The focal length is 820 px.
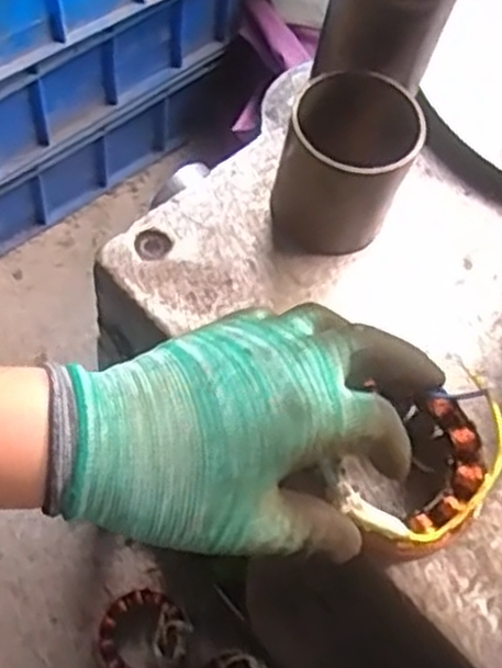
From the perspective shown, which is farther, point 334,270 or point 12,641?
point 12,641

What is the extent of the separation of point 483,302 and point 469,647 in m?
0.185

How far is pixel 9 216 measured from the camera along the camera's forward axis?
93.2cm

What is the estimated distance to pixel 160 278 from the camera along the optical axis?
0.476 meters

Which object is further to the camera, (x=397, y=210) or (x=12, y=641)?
(x=12, y=641)

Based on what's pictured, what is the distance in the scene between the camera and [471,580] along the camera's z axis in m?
0.425

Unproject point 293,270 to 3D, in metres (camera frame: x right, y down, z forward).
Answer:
(0.024, -0.039, 0.489)

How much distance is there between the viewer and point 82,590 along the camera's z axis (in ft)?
2.694

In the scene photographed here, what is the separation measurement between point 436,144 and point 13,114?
1.454 ft

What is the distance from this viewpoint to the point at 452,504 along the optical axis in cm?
40.3

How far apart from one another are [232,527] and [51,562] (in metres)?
0.535

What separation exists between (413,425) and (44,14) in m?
0.499

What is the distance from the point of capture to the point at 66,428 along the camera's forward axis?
32.5cm

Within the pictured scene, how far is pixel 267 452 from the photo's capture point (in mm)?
339

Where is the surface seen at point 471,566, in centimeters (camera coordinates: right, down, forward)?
(10.5, 11.0, 42.8)

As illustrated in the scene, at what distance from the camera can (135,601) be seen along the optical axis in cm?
78.7

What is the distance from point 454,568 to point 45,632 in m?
0.505

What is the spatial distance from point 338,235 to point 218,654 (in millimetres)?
471

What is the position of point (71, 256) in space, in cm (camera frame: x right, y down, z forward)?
(-22.2, -9.7, 98.7)

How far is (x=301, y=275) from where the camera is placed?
489 mm
